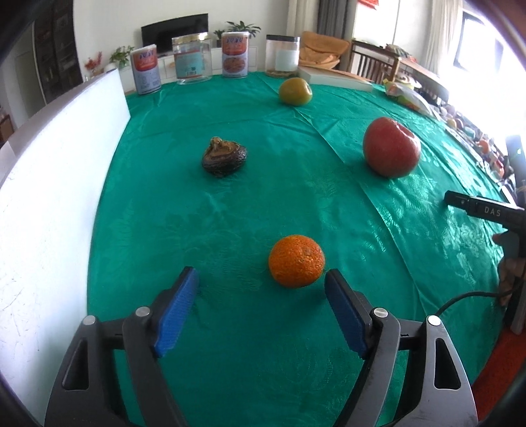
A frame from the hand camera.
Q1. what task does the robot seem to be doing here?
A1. It looks like it's about to pick up the small orange fruit between its fingers.

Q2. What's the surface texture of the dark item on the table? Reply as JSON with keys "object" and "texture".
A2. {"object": "dark round fruit-like item", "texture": "wrinkled"}

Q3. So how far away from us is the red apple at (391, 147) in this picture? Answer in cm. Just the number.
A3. 15.6

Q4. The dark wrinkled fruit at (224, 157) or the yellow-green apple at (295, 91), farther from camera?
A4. yellow-green apple

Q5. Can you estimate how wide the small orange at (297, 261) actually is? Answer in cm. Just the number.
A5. 3.2

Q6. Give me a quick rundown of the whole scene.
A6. A table with a green covering has several round fruit-like items spread over it, including an orange one, a red one, a yellowish one and a dark one. Jars and cans stand along the far edge, with chairs behind. Black gripper fingers come in from the bottom and a big white curved object fills the left side.

